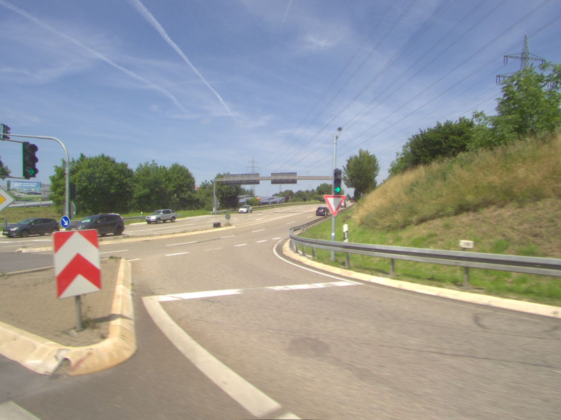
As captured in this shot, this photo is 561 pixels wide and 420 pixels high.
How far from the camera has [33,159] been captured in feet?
28.1

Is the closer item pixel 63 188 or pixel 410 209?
pixel 410 209

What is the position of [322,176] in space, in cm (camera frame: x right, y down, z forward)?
(738, -566, 6153)

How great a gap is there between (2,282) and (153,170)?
55.0m

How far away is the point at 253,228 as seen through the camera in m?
34.6

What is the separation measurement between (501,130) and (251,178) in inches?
2042

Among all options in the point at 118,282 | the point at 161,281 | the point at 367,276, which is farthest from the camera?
the point at 367,276

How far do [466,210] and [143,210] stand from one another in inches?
2176

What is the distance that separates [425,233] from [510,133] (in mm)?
6739

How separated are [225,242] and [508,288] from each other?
16.9 meters

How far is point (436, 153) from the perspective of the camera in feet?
86.2

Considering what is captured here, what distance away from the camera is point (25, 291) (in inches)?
249

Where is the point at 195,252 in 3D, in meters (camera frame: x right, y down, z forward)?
(-3.95, 1.91, 16.05)

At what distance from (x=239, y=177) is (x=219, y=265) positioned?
56681mm

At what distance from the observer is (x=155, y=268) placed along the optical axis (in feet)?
34.9

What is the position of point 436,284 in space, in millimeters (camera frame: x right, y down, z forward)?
(3532, 1630, 7764)

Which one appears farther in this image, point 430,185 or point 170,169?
point 170,169

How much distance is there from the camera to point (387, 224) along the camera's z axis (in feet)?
54.2

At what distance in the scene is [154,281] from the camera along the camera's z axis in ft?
27.5

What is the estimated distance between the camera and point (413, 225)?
47.1 feet

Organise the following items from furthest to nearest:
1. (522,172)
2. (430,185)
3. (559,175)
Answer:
(430,185) → (522,172) → (559,175)

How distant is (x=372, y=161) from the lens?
36795 mm

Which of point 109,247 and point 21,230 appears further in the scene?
point 21,230
